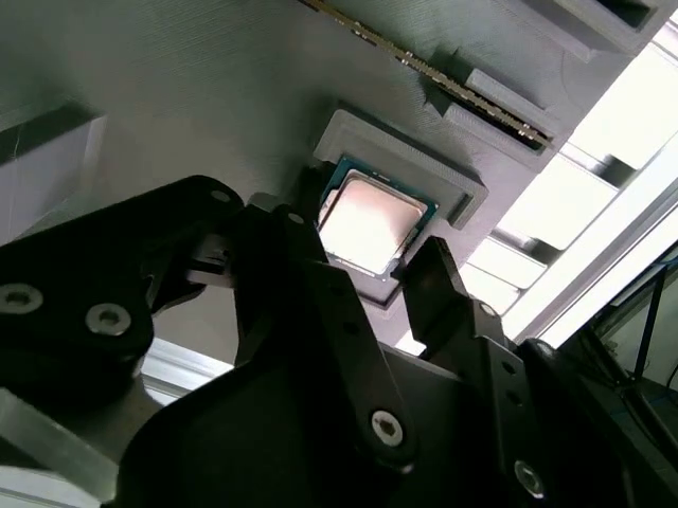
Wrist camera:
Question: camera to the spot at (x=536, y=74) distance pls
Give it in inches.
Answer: The depth is 5.2 in.

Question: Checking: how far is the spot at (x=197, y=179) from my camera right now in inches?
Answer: Maybe 4.4 in.

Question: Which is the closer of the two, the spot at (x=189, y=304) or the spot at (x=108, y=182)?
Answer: That's the spot at (x=108, y=182).

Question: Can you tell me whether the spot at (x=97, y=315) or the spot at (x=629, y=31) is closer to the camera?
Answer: The spot at (x=97, y=315), it seems.

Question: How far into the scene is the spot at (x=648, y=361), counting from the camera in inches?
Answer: Around 47.2 in.

